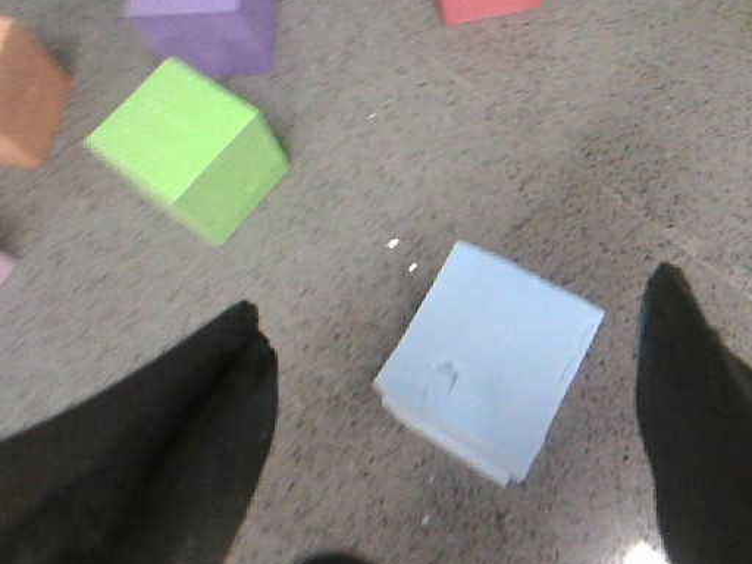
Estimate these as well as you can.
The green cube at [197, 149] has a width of 8.3 centimeters.
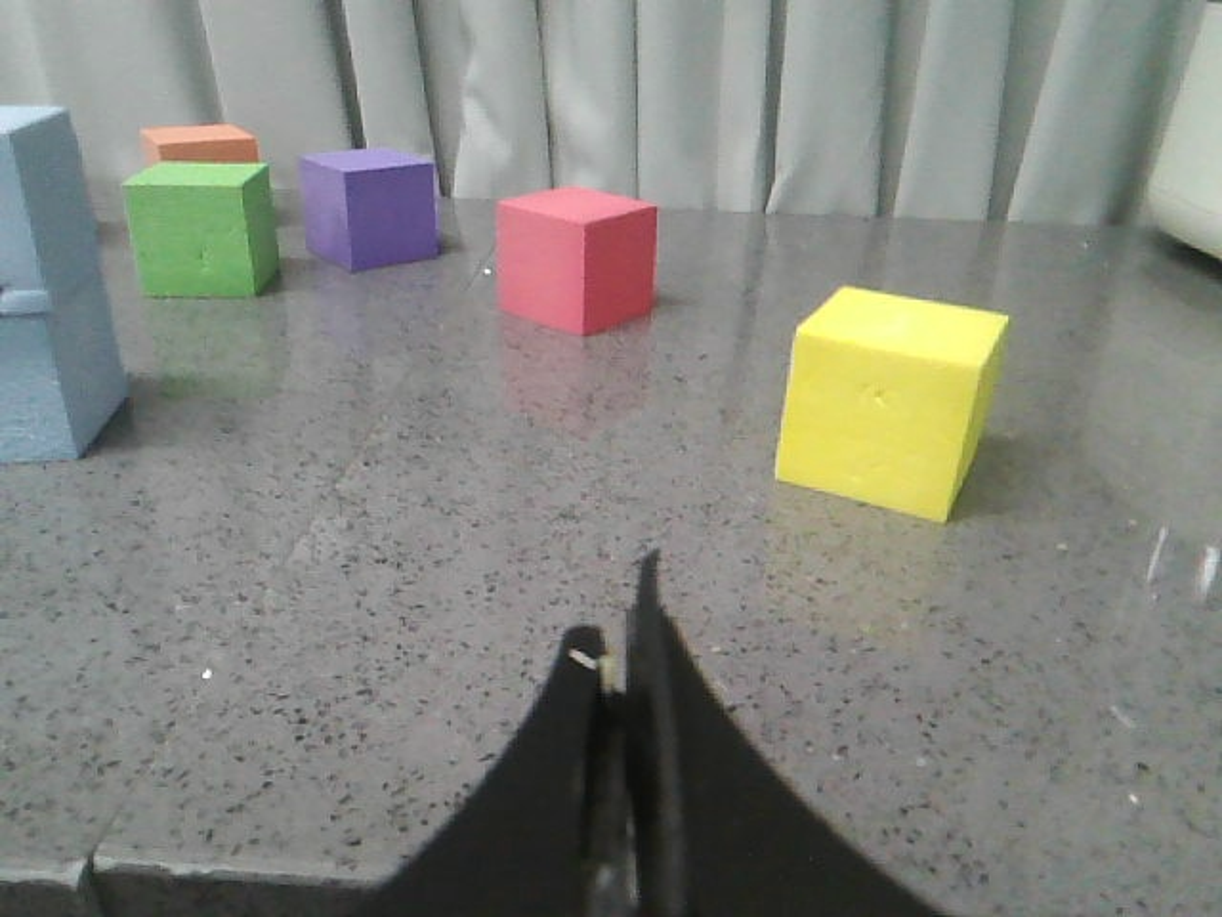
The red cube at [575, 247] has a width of 8.2 centimeters.
